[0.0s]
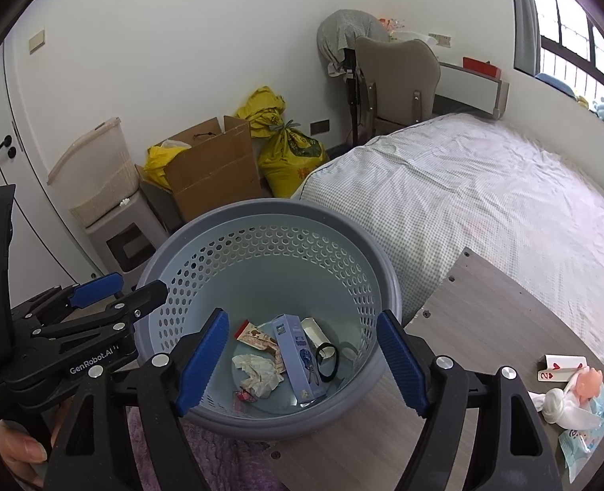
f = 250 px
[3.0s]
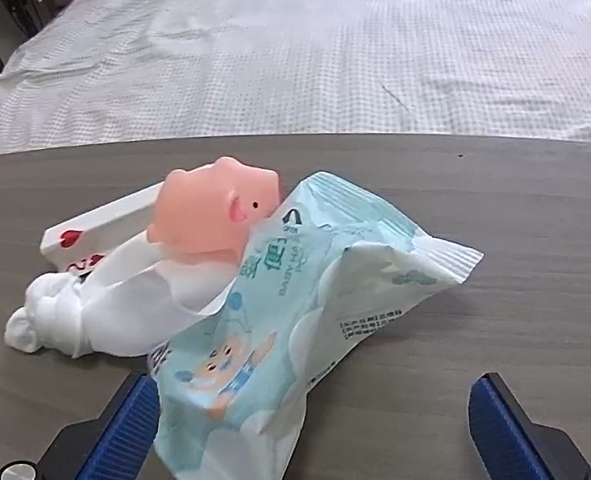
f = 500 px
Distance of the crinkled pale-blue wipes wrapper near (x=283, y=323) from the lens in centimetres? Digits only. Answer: 12.6
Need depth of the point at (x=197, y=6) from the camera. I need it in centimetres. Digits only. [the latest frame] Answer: 62.3
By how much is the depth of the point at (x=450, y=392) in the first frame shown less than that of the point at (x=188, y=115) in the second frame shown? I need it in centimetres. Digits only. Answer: 38.1
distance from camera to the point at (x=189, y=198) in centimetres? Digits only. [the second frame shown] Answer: 17.2
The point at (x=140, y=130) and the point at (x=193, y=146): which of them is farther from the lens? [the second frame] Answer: point at (x=140, y=130)
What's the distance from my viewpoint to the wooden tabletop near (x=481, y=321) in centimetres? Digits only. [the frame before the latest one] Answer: 18.7
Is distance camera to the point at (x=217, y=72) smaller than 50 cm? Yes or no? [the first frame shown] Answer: no
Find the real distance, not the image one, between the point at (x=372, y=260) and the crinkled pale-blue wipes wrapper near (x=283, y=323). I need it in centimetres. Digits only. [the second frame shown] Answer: 2.9
